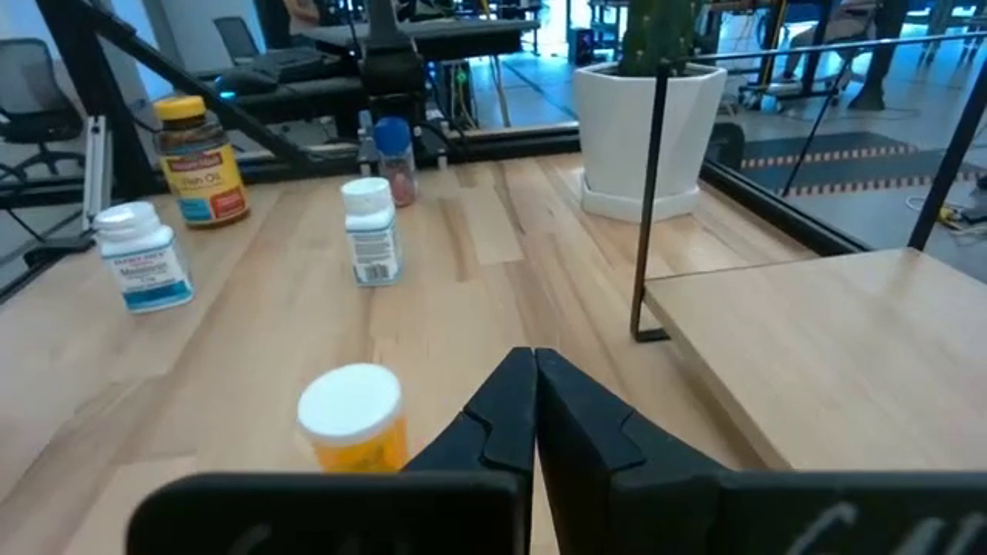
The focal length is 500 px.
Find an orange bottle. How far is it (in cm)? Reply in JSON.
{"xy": [352, 417], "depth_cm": 20.7}
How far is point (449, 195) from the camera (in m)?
0.614
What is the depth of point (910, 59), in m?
4.726
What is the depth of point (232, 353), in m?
0.359
